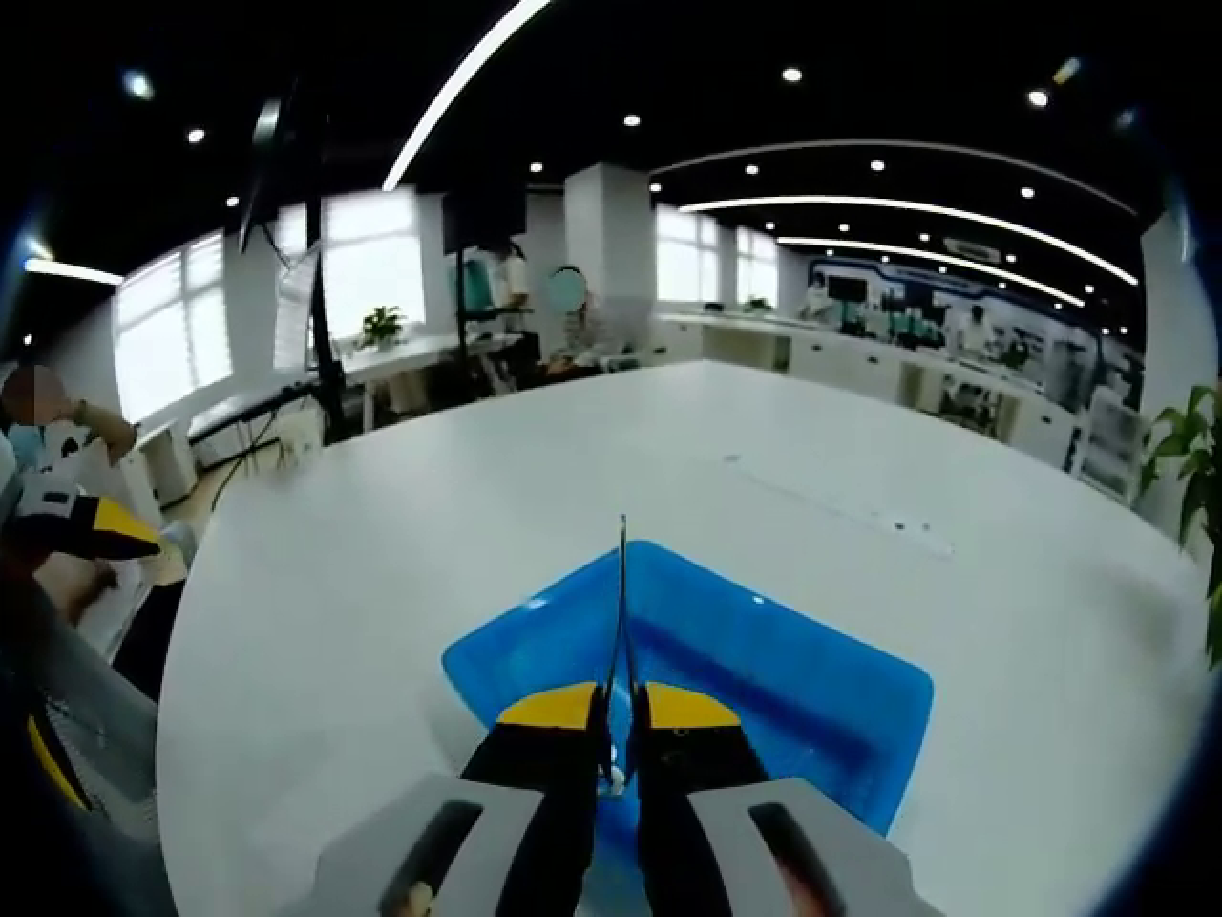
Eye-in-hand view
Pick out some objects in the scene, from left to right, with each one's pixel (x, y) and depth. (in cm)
green potted plant: [380, 327]; 248.7 cm
black monitor: [484, 213]; 141.1 cm
white cabinet: [671, 341]; 317.9 cm
blue plastic tray: [821, 705]; 14.9 cm
black monitor: [839, 289]; 421.2 cm
white cabinet: [852, 367]; 206.9 cm
black monitor: [917, 295]; 361.6 cm

